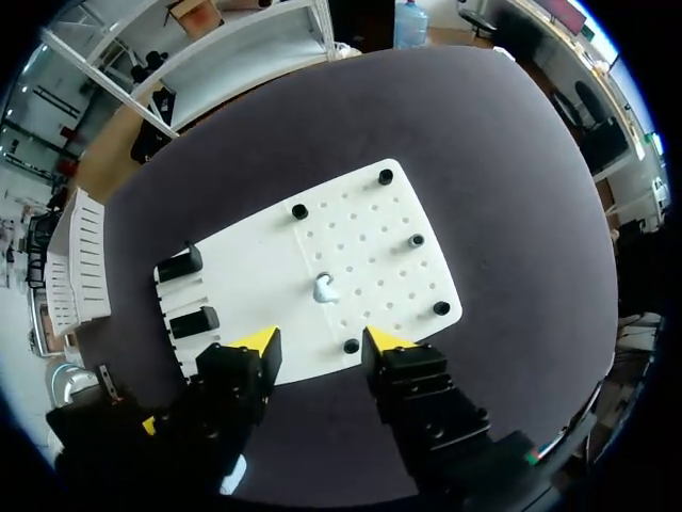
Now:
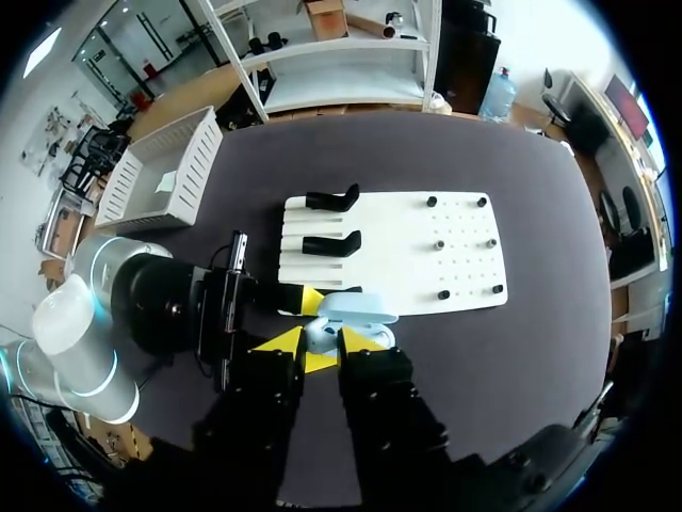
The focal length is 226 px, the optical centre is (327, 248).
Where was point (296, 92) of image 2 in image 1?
[199, 96]
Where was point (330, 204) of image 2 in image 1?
[182, 267]
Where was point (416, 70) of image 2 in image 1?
[312, 28]
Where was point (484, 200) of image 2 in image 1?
[388, 171]
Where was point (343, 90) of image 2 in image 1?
[242, 76]
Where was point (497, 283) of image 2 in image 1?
[438, 299]
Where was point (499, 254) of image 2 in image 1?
[434, 250]
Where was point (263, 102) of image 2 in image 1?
[168, 123]
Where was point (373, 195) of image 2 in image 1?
[225, 232]
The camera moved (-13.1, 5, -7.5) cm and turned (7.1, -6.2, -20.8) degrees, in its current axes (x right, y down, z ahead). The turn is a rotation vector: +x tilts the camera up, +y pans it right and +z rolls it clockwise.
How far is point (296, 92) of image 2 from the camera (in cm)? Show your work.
Same point in image 1: (199, 96)
Lens distortion: too large to triangulate
Depth ≈ 130.8 cm
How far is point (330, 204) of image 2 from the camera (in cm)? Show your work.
Same point in image 1: (182, 267)
Lens distortion: too large to triangulate
Depth ≈ 27.7 cm
